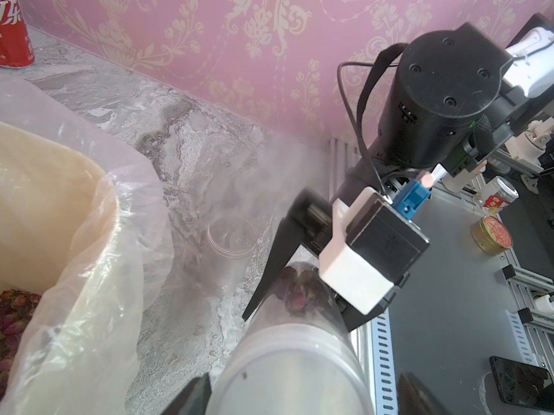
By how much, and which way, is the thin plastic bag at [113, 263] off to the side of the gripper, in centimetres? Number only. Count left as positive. 9.7
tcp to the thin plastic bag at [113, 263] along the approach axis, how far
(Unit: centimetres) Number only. 5.9
